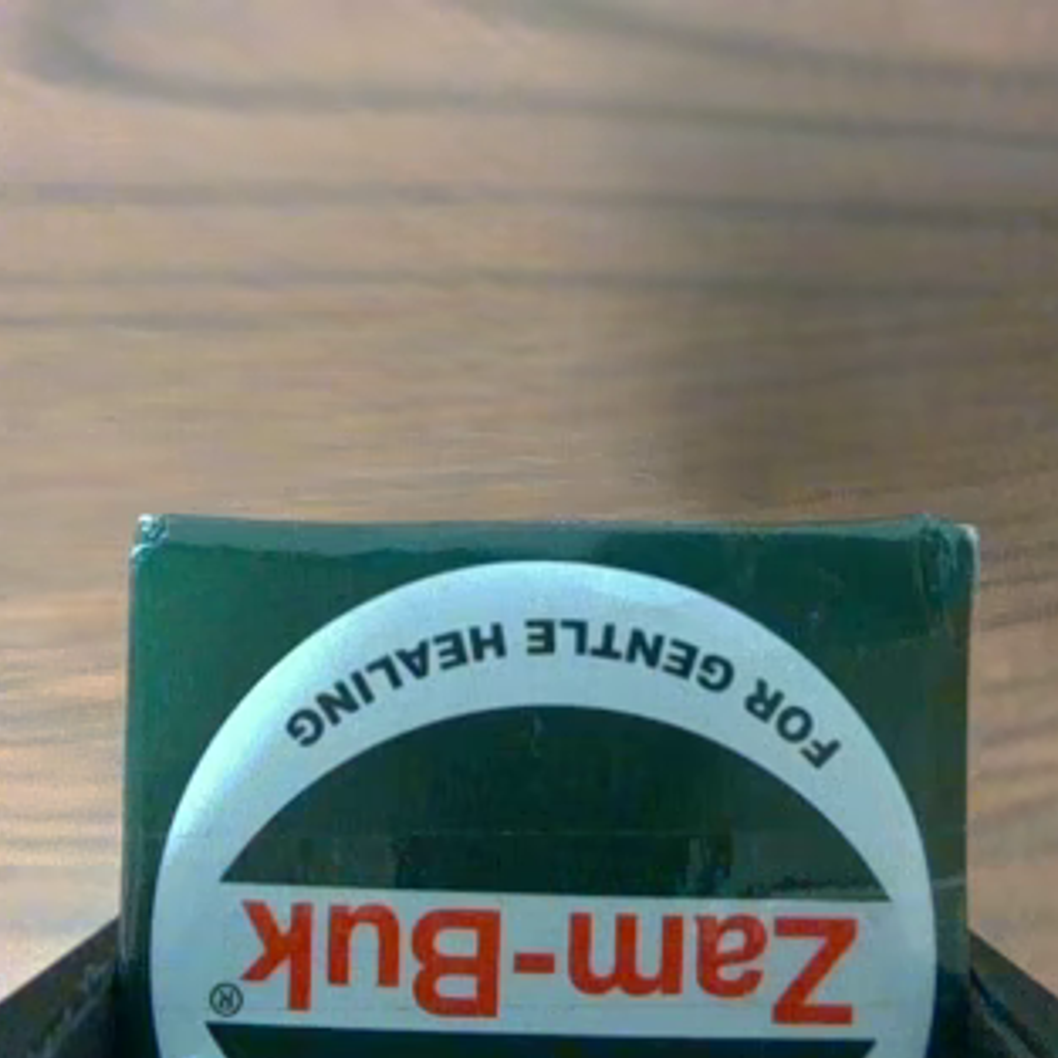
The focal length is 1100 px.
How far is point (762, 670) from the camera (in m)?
0.077
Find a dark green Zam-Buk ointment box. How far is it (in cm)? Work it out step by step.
Position in the image: (542, 927)
Opposite edges: (126, 867), (961, 867)
Size in the image = 961 - 126 = 835 px
True size ≈ 6.0 cm
Distance = focal length × true size / size in the image = 1100 × 6.0 / 835 = 7.9 cm
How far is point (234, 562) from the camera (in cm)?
7.9
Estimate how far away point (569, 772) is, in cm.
7.7
